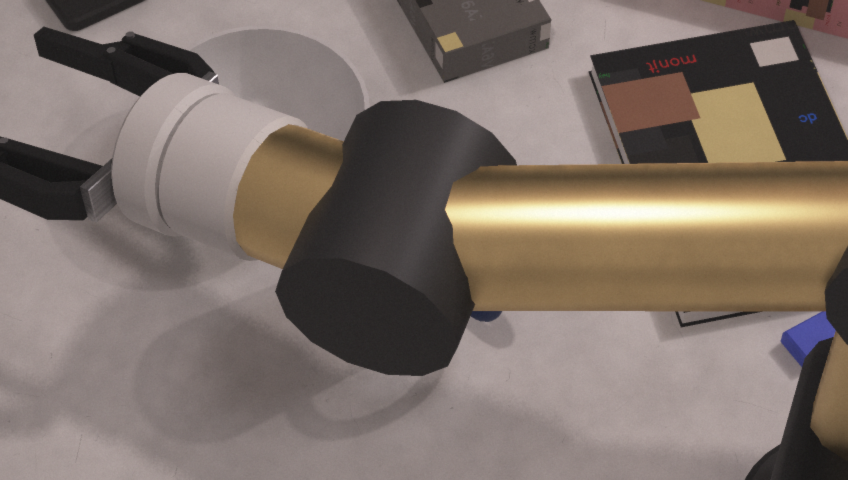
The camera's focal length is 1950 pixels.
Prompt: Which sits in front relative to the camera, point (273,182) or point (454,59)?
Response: point (273,182)

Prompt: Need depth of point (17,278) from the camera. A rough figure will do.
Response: 1.2 meters

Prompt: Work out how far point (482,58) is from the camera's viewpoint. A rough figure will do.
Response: 1.3 meters

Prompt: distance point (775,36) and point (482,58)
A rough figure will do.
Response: 0.2 meters

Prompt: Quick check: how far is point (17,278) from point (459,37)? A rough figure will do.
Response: 0.3 meters

